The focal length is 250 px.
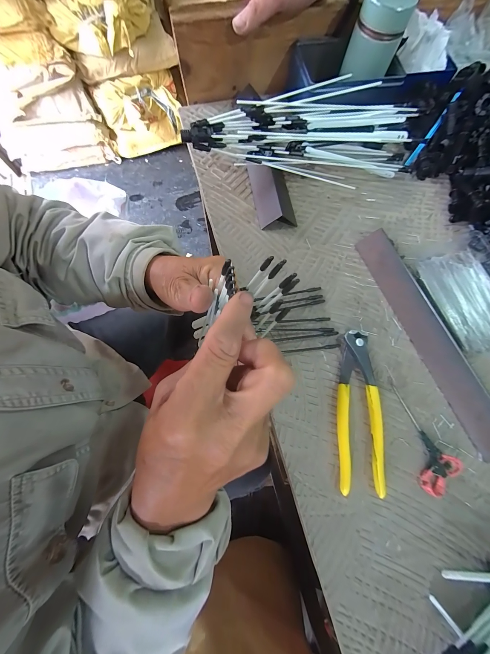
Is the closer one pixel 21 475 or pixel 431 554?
pixel 21 475

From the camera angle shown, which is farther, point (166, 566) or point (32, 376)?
point (32, 376)

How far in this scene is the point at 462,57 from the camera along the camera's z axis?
40.2 cm

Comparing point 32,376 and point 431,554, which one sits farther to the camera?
point 431,554

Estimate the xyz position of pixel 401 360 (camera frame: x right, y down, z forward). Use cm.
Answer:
(18.5, 3.9, 29.8)

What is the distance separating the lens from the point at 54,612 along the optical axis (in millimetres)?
166

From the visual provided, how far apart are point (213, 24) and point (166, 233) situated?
29.4 centimetres

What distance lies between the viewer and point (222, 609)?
0.564 m

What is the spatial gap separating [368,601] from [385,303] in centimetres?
30.0

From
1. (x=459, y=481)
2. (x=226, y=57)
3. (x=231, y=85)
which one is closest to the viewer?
(x=459, y=481)

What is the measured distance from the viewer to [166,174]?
1.429m

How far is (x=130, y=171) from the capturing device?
4.694 feet

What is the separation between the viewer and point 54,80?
1033mm

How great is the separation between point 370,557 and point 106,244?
1.268 feet

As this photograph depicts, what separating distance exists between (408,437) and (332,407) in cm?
8.7

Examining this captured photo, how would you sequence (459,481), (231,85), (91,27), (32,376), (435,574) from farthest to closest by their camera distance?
1. (91,27)
2. (231,85)
3. (459,481)
4. (435,574)
5. (32,376)

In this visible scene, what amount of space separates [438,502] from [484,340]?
0.190 m

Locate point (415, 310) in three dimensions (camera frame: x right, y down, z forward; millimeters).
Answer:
(202, -19, 299)

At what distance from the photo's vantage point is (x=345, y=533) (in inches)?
9.60

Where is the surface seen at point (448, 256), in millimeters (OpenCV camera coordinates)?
(274, -94, 338)

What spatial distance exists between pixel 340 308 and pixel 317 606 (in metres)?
1.053

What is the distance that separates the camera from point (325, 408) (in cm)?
27.6

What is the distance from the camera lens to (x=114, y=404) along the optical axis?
14.47 inches
